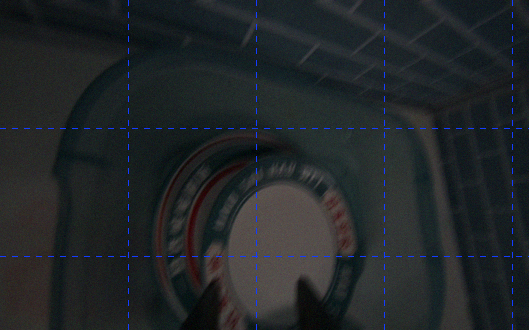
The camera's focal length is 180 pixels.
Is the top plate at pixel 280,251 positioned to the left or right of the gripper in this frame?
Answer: right
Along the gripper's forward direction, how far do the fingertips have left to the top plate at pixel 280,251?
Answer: 7.6 centimetres
